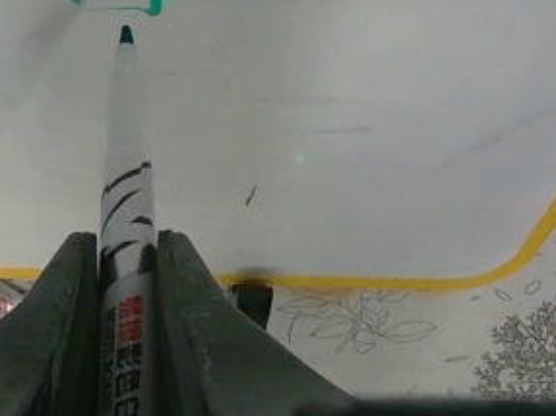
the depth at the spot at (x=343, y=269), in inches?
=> 12.6in or so.
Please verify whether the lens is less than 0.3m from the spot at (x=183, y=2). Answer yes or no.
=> yes
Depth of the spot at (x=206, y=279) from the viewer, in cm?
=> Close to 12.0cm.
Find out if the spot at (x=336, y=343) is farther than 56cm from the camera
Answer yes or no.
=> no
